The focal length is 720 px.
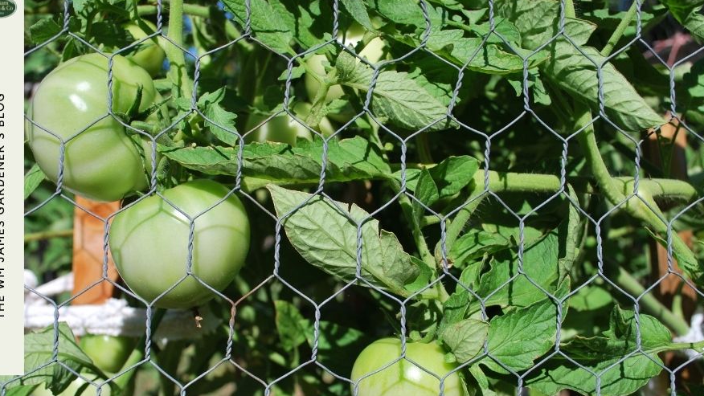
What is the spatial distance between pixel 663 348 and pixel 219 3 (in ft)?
1.82

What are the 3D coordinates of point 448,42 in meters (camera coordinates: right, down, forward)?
(0.08, -0.13, 0.59)

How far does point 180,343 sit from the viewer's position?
2.99ft

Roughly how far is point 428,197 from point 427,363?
0.14 metres

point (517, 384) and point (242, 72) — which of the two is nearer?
point (517, 384)

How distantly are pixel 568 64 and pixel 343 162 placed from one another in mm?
212

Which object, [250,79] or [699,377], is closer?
[250,79]

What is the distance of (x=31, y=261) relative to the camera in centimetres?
180

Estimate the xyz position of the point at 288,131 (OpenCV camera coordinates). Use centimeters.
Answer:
(-6, -7, 70)

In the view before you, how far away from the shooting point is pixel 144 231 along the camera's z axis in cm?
53

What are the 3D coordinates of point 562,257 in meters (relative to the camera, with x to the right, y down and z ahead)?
(0.19, 0.05, 0.64)

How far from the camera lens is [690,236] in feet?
3.74

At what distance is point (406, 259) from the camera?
571mm

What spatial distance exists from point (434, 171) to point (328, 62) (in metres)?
0.14

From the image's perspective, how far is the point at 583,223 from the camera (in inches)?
27.9

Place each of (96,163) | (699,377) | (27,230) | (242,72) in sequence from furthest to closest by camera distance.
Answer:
(27,230) > (699,377) > (242,72) > (96,163)

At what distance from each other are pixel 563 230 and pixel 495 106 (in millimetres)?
221

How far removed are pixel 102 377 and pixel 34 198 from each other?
3.51 ft

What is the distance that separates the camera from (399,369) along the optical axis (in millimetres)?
567

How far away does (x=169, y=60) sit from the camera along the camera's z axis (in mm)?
601

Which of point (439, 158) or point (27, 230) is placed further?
point (27, 230)

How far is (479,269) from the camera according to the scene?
60cm

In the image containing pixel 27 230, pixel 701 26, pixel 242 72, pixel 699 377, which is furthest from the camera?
pixel 27 230
